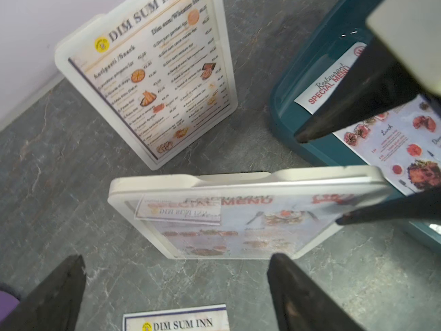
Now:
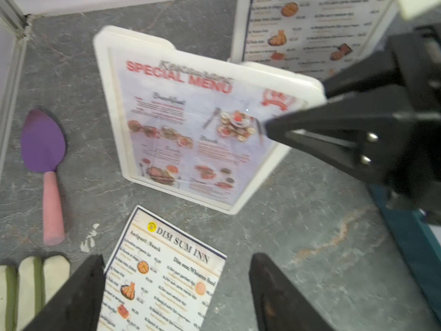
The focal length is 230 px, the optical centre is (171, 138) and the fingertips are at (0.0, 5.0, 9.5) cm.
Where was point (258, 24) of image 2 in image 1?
[121, 101]
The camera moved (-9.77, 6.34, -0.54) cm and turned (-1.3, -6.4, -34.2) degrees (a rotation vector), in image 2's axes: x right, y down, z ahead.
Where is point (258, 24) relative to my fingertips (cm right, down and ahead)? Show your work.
Match in image 1: (121, 101)
Lens distortion: small
With the camera's turn undone = (121, 101) rotated by (1.3, 6.4, 34.2) degrees = (176, 82)
Disparity in x = 176 − 258 = -82 px
Pixels from centre = 176 − 171 = 5 px
Depth = (focal length × move right − pixels from centre × move ahead) / disparity = (230 × (-9.77) − 5 × (-0.54)) / (-82) = (-2247.1 − (-2.7)) / (-82) = -2244.4 / (-82) = 27.4 cm
Right of the camera ≈ 10.4 cm
Down from the camera ≈ -12.7 cm
Offset = (right, down, depth) − fingertips = (10.4, -12.7, 27.4) − (0.0, 5.0, 9.5) = (10.4, -17.7, 17.9) cm
Is that point where the fingertips would close? no
